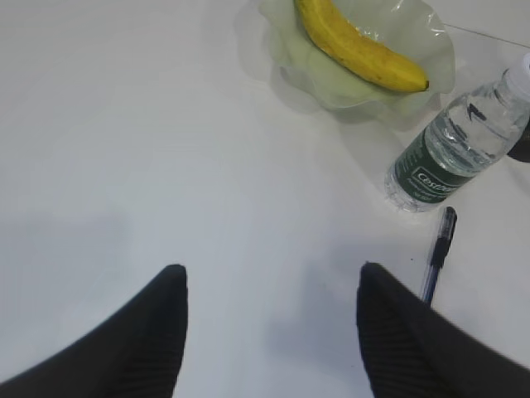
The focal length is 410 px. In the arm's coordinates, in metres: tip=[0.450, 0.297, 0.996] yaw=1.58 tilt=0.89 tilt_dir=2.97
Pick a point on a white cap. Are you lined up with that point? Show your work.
White cap: pixel (517, 76)
Going straight down, the gripper lands at: (205, 365)
Offset right in the picture ≈ 0.176 m
Offset up in the picture ≈ 0.164 m
Picture right, in the arm's axes = (cos(yaw), sin(yaw)) = (cos(1.58), sin(1.58)) = (-0.009, 1.000)
Picture up, in the arm's axes = (-sin(yaw), cos(yaw)) = (-1.000, -0.009)
Move = offset right · picture right + offset up · picture up = 0.176 · (-0.009, 1.000) + 0.164 · (-1.000, -0.009) = (-0.166, 0.175) m
Target = tip + move = (0.450, 0.297) + (-0.166, 0.175) = (0.284, 0.472) m
Length of the move = √((-0.166)² + 0.175²) = 0.241 m
Lined up (within 0.02 m)? 0.241 ≥ 0.02, so no
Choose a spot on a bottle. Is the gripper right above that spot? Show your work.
Bottle: pixel (481, 124)
Going straight down, the gripper lands at: (205, 365)
Offset right in the picture ≈ 0.177 m
Offset up in the picture ≈ 0.156 m
Picture right, in the arm's axes = (cos(yaw), sin(yaw)) = (cos(1.58), sin(1.58)) = (-0.009, 1.000)
Picture up, in the arm's axes = (-sin(yaw), cos(yaw)) = (-1.000, -0.009)
Move = offset right · picture right + offset up · picture up = 0.177 · (-0.009, 1.000) + 0.156 · (-1.000, -0.009) = (-0.158, 0.176) m
Target = tip + move = (0.450, 0.297) + (-0.158, 0.176) = (0.292, 0.473) m
Length of the move = √((-0.158)² + 0.176²) = 0.237 m
Lined up (within 0.02 m)? 0.237 ≥ 0.02, so no
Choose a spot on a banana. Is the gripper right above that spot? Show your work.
Banana: pixel (382, 66)
Going straight down, the gripper lands at: (205, 365)
Offset right in the picture ≈ 0.165 m
Offset up in the picture ≈ 0.302 m
Picture right, in the arm's axes = (cos(yaw), sin(yaw)) = (cos(1.58), sin(1.58)) = (-0.009, 1.000)
Picture up, in the arm's axes = (-sin(yaw), cos(yaw)) = (-1.000, -0.009)
Move = offset right · picture right + offset up · picture up = 0.165 · (-0.009, 1.000) + 0.302 · (-1.000, -0.009) = (-0.303, 0.162) m
Target = tip + move = (0.450, 0.297) + (-0.303, 0.162) = (0.147, 0.459) m
Length of the move = √((-0.303)² + 0.162²) = 0.344 m
Lined up (within 0.02 m)? 0.344 ≥ 0.02, so no
